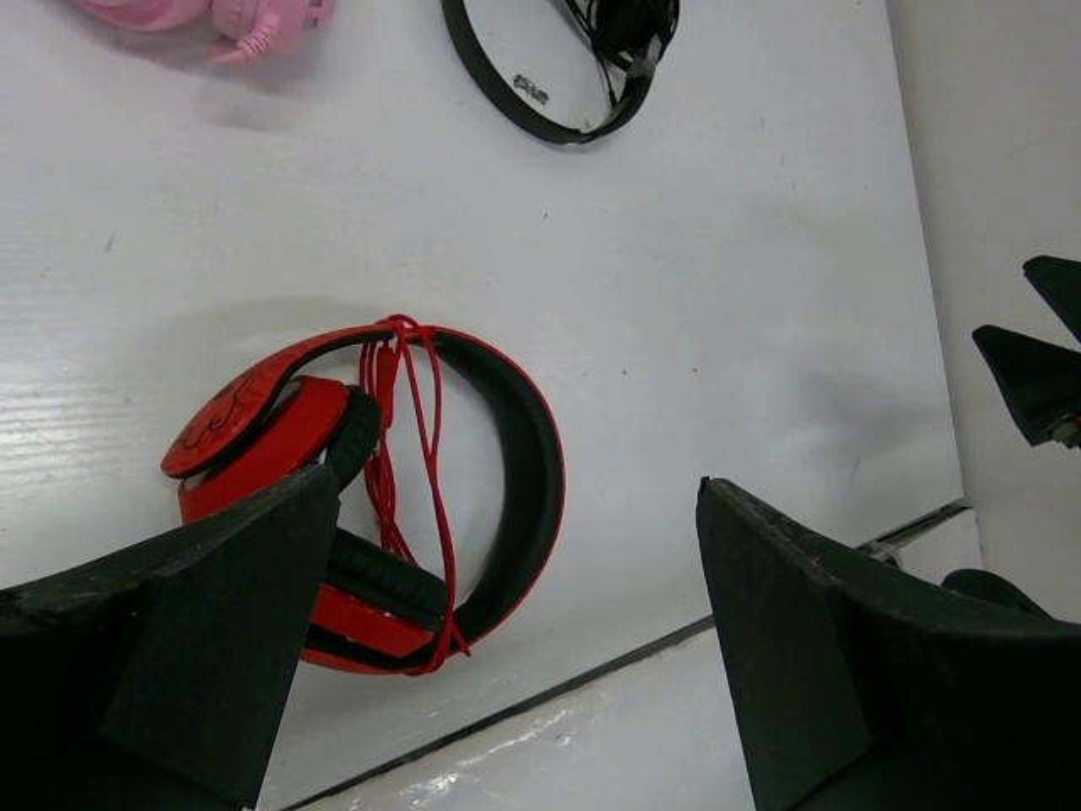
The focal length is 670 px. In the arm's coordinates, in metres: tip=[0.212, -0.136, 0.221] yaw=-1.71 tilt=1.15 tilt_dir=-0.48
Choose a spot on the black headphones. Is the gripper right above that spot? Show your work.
Black headphones: at (629, 32)
Going straight down, the gripper lands at: (268, 497)
Offset right in the image ≈ 0.204 m
Offset up in the image ≈ 0.319 m
Image right, in the arm's axes = (cos(yaw), sin(yaw)) = (cos(-1.71), sin(-1.71)) = (-0.139, -0.990)
Image up, in the arm's axes = (-sin(yaw), cos(yaw)) = (0.990, -0.139)
Move = offset right × image right + offset up × image up = 0.204 × (-0.139, -0.990) + 0.319 × (0.990, -0.139) = (0.287, -0.246) m
Goal = tip + move = (0.212, -0.136) + (0.287, -0.246) = (0.499, -0.382) m
Distance to move = √(0.287² + (-0.246)²) = 0.378 m
Lined up (within 0.02 m)? 0.378 ≥ 0.02, so no
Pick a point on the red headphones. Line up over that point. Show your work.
Red headphones: at (384, 617)
Going straight down, the gripper lands at: (268, 497)
Offset right in the image ≈ 0.028 m
Offset up in the image ≈ -0.049 m
Image right, in the arm's axes = (cos(yaw), sin(yaw)) = (cos(-1.71), sin(-1.71)) = (-0.139, -0.990)
Image up, in the arm's axes = (-sin(yaw), cos(yaw)) = (0.990, -0.139)
Move = offset right × image right + offset up × image up = 0.028 × (-0.139, -0.990) + (-0.049) × (0.990, -0.139) = (-0.052, -0.021) m
Goal = tip + move = (0.212, -0.136) + (-0.052, -0.021) = (0.160, -0.157) m
Distance to move = √((-0.052)² + (-0.021)²) = 0.056 m
Already lined up (within 0.02 m)? 0.056 ≥ 0.02, so no
